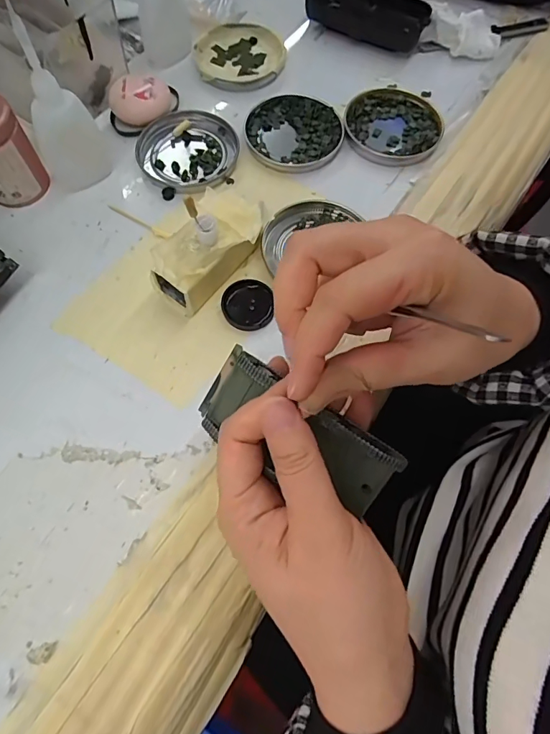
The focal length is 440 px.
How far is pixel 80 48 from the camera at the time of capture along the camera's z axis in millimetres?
301

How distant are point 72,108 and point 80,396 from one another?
0.639 ft

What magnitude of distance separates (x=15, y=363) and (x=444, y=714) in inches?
11.60

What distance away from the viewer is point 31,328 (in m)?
0.282

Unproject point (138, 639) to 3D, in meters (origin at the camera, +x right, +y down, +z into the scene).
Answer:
(-0.067, 0.132, 0.222)

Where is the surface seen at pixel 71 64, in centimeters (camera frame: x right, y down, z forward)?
(-15.6, -23.2, 31.3)

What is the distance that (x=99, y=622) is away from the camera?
225mm

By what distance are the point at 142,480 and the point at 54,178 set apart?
0.238 m

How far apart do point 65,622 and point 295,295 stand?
20.3 cm

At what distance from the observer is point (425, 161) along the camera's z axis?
342mm

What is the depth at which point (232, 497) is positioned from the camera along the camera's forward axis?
19.5 centimetres

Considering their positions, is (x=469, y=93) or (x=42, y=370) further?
(x=469, y=93)

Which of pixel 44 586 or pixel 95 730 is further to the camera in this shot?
pixel 44 586

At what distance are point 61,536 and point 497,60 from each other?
518 mm

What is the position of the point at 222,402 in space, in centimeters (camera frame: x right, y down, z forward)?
(-2.7, 1.7, 22.3)

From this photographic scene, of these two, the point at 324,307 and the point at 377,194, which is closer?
the point at 324,307

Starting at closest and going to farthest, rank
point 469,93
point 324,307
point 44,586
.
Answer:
point 324,307 < point 44,586 < point 469,93

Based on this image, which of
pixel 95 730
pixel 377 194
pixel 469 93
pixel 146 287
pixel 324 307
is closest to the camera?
pixel 324 307

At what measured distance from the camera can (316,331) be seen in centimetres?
16.7

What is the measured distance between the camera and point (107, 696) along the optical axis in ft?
0.698

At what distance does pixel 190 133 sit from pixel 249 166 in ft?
0.200

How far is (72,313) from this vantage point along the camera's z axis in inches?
11.39

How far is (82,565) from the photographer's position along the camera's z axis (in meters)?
0.238
